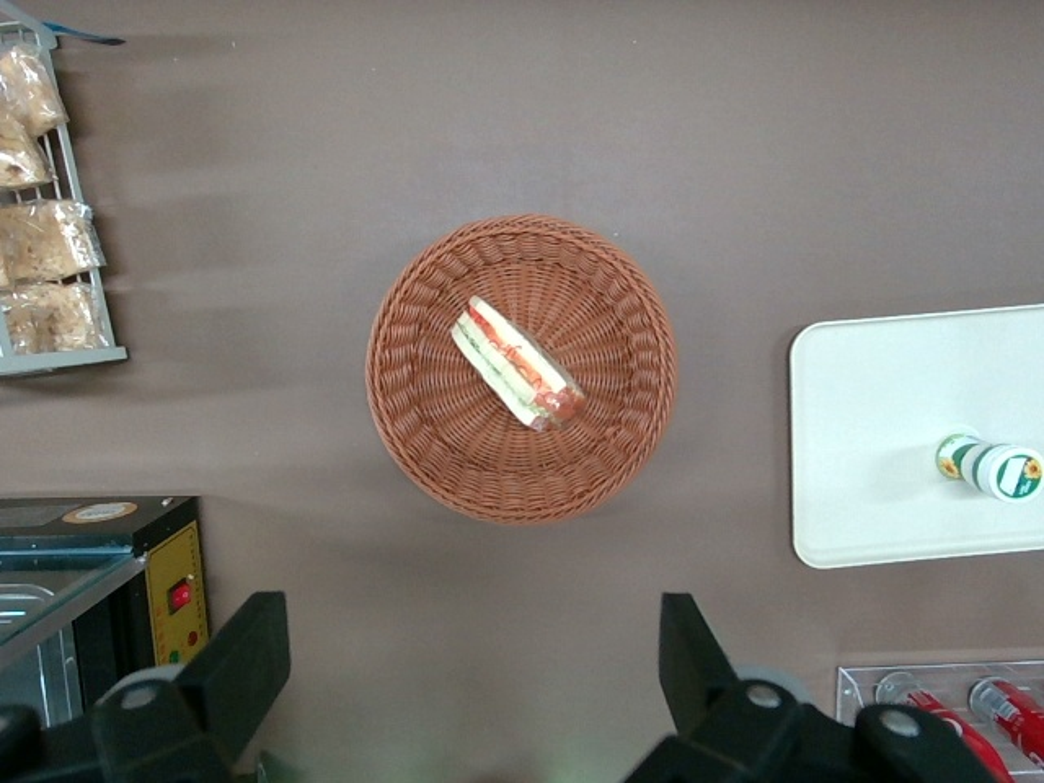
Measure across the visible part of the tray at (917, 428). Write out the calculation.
Actual span ≈ 25.4 cm
Opposite edges: (915, 316), (920, 560)
Span in the image = √((920 - 915)² + (560 - 316)²) = 244 px
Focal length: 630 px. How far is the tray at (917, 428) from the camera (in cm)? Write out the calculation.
Distance from the camera = focal length · actual span / span in the image = 630 · 25.4 / 244 = 65.6 cm
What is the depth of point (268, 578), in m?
0.664
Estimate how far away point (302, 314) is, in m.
0.613
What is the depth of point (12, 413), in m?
0.599
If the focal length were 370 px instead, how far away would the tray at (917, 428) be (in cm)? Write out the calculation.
Distance from the camera = focal length · actual span / span in the image = 370 · 25.4 / 244 = 38.5 cm
